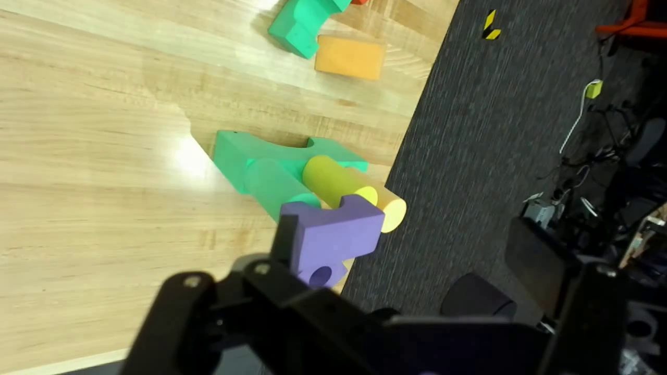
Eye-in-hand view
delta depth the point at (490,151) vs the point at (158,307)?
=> roughly 264.1 cm
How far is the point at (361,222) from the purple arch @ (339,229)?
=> roughly 2.1 cm
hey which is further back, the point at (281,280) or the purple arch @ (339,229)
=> the purple arch @ (339,229)
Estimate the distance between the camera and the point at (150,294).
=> roughly 43.2 cm
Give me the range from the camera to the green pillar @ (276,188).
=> roughly 30.9 cm
